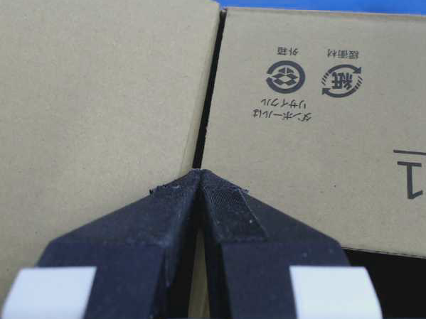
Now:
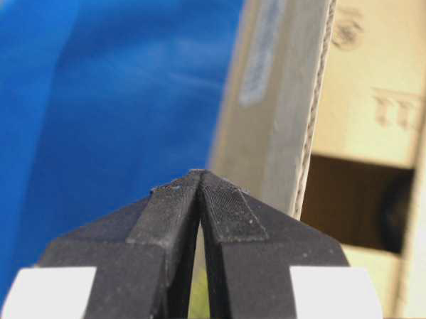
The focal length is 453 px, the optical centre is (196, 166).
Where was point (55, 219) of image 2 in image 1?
out of view
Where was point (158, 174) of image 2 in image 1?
hidden
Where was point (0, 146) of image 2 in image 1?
out of view
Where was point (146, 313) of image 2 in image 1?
on the gripper
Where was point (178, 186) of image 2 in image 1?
on the gripper
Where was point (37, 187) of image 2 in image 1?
out of view
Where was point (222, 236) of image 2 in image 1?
on the gripper
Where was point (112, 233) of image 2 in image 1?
on the gripper
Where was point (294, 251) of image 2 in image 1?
on the gripper
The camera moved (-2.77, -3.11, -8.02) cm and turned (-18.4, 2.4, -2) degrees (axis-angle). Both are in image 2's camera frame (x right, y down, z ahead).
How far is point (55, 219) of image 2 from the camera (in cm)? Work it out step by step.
Same point in image 1: out of view, so can't triangulate
Estimated depth ≈ 30.1 cm
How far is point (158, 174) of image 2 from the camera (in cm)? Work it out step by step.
Same point in image 1: hidden, so can't triangulate
Estimated depth ≈ 30.0 cm
